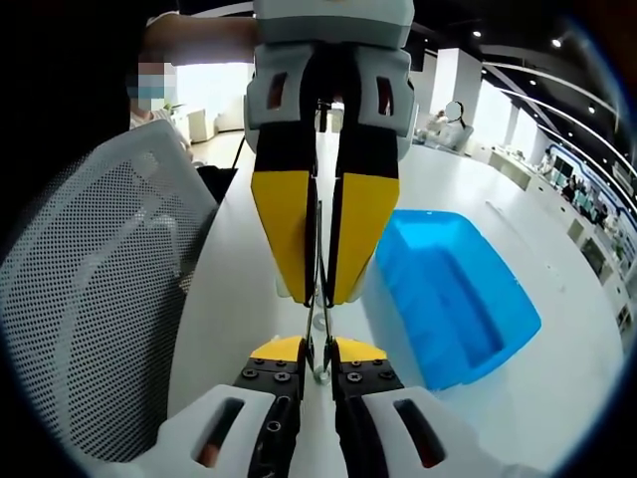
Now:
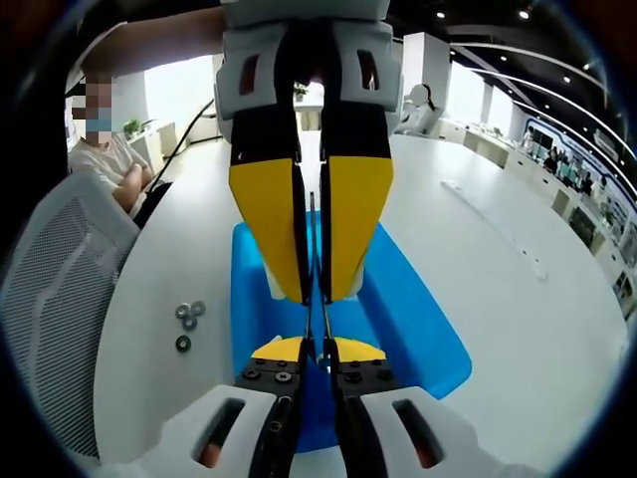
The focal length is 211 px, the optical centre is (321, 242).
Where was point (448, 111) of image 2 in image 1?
[475, 129]
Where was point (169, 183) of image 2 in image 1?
[210, 166]
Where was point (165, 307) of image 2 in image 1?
hidden
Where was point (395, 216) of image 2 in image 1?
hidden
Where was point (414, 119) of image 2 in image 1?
[445, 135]
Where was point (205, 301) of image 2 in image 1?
hidden
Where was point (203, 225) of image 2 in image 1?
hidden
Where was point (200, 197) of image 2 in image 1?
hidden
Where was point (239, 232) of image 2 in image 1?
hidden
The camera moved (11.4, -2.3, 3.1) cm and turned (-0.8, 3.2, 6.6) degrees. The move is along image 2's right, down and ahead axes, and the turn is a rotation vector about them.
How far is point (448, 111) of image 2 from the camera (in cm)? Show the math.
Match in image 1: (475, 129)
Lens distortion: too large to triangulate
Depth ≈ 308.7 cm
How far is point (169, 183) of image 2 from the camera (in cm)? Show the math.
Match in image 1: (210, 166)
Lens distortion: too large to triangulate
Depth ≈ 77.4 cm
